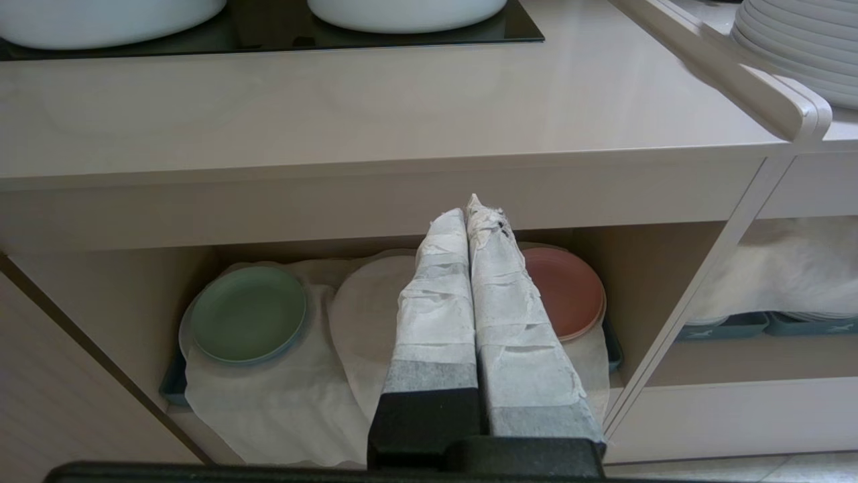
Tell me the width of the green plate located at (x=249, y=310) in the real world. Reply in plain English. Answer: Something like 19.4 cm.
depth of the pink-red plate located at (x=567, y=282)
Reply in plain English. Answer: It's roughly 75.0 cm from the lens.
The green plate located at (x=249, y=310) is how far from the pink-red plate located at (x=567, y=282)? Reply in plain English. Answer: My estimate is 56.9 cm.
